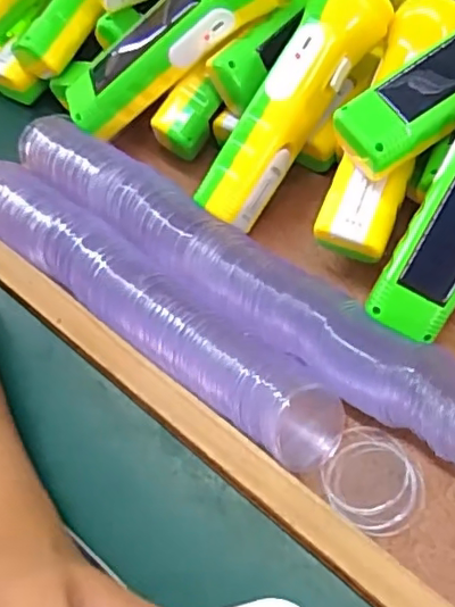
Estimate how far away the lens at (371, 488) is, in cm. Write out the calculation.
Endpoints: (331, 453), (416, 510)
True size ≈ 5.2 cm
Size in pixels = √((416 - 331)² + (510 - 453)²) = 102 px
Focal length ≈ 640 px
Distance from the camera = focal length × true size / size in pixels = 640 × 5.2 / 102 = 32.6 cm
